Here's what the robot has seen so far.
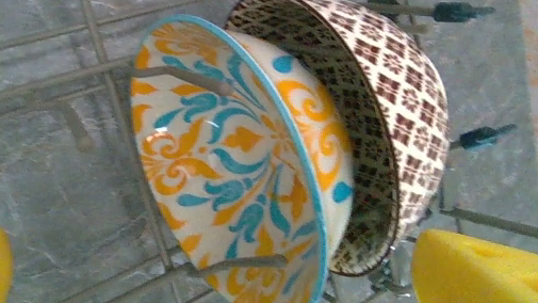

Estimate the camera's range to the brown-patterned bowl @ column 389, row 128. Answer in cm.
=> 12.3 centimeters
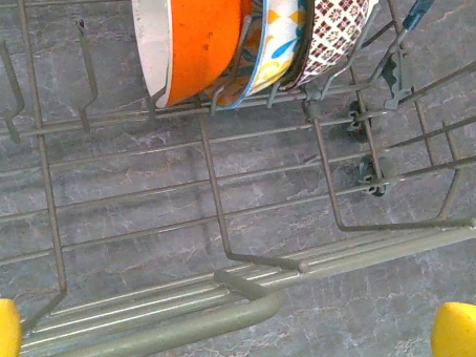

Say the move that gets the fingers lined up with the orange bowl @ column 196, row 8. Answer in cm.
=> left by 1.5 centimeters, then up by 5.4 centimeters
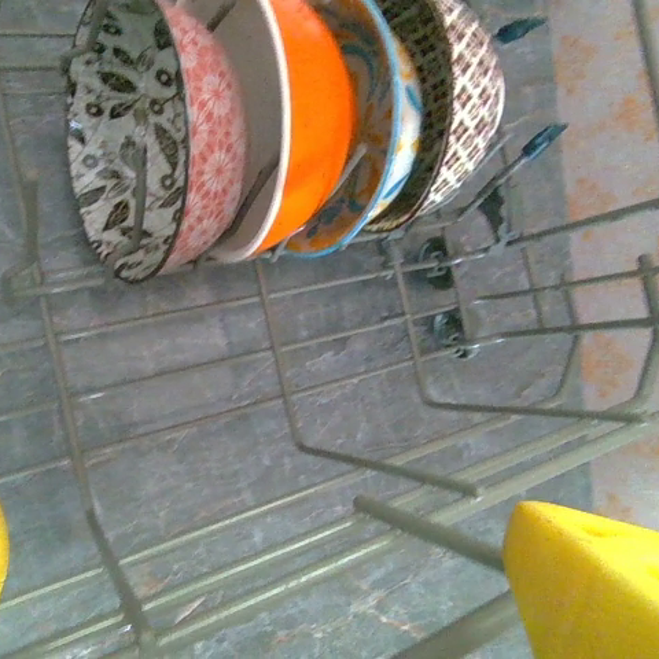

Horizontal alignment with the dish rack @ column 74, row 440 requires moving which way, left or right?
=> left
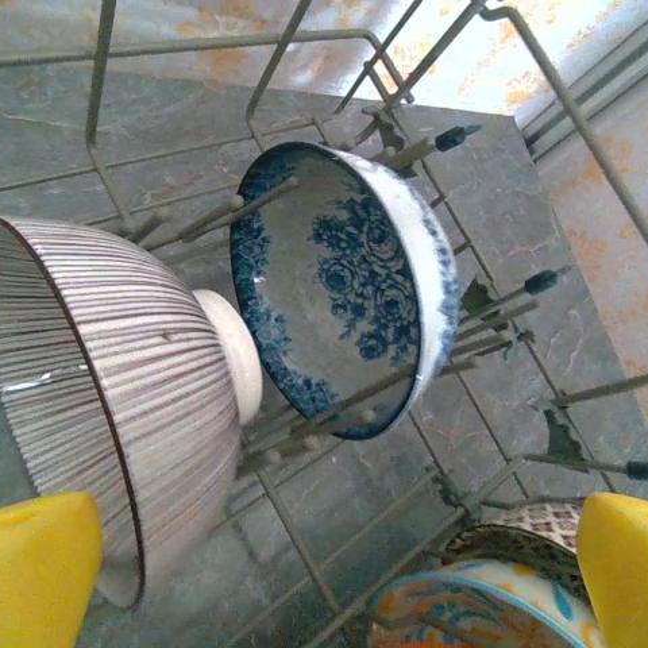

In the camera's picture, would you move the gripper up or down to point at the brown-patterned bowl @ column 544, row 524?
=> down
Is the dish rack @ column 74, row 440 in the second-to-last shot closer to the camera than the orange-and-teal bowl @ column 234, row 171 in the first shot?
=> nope
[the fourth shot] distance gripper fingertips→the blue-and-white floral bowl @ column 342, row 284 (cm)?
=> 15.7 centimeters
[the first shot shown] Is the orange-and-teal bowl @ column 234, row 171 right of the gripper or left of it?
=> right
